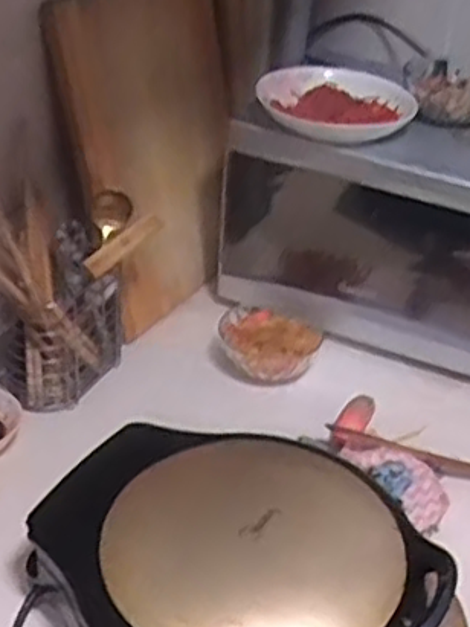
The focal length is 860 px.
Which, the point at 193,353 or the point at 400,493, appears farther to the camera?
the point at 193,353

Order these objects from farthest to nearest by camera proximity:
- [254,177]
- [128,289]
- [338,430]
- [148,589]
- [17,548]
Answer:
[254,177], [128,289], [338,430], [17,548], [148,589]

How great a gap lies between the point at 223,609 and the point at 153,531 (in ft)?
0.28

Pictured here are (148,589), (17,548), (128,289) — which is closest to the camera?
(148,589)

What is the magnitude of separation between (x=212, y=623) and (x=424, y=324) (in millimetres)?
547

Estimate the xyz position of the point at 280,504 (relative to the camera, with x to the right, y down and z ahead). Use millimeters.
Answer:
(37, 156, 694)

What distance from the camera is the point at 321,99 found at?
101.3 centimetres

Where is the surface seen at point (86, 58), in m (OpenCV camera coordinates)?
(-0.157, -0.269, 0.936)

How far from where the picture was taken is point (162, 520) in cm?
66.8

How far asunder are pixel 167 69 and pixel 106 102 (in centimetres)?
11.8

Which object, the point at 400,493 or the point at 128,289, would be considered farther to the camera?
the point at 128,289

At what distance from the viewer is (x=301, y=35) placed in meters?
1.14

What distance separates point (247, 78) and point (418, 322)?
407mm

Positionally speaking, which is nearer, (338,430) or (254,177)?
(338,430)

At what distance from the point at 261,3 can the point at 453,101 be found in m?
0.30

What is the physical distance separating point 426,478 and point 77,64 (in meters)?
0.56

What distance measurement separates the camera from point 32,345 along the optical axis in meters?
0.93

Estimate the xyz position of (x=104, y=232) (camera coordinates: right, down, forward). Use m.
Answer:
(-0.148, -0.091, 0.995)

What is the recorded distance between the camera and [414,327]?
1.05 meters

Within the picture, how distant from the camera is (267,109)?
3.125ft

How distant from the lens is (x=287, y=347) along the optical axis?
40.75 inches

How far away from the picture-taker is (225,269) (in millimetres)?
1128

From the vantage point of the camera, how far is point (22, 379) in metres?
0.94
